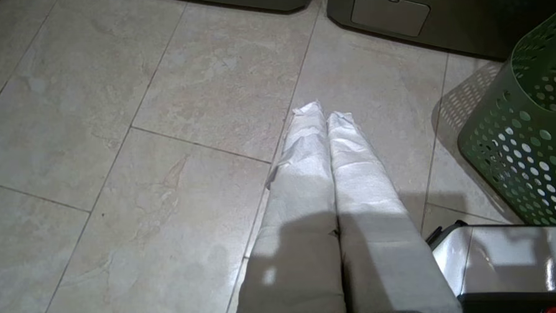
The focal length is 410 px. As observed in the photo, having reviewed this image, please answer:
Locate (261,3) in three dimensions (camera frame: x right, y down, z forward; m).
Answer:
(-0.042, -0.384, 0.992)

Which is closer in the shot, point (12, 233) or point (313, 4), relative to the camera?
point (12, 233)

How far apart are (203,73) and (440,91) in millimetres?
570

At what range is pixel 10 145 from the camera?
3.031 feet

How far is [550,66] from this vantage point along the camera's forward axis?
2.631ft

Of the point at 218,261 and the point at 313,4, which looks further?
the point at 313,4

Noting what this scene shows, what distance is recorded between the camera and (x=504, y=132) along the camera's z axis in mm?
680

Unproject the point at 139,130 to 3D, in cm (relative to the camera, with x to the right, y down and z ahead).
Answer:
(-31.8, -6.0, 92.8)

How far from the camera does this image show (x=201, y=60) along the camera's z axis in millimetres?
990

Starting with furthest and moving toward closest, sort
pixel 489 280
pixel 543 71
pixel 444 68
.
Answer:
pixel 444 68, pixel 543 71, pixel 489 280

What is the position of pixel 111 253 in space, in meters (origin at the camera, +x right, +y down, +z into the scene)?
(-0.343, 0.198, 0.841)

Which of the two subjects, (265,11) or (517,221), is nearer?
(517,221)

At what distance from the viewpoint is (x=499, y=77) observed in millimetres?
644

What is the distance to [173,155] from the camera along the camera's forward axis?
90.7cm

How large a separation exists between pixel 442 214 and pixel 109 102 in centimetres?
79.4

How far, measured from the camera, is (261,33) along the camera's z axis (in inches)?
39.83

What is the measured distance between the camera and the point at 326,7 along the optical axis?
3.264ft

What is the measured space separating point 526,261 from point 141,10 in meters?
1.01

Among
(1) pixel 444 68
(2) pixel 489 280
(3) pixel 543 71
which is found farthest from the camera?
(1) pixel 444 68

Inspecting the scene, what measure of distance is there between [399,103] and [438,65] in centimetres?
15.0

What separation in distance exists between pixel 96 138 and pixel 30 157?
14.8 centimetres

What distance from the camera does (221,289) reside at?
813 millimetres

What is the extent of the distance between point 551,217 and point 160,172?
0.78 m
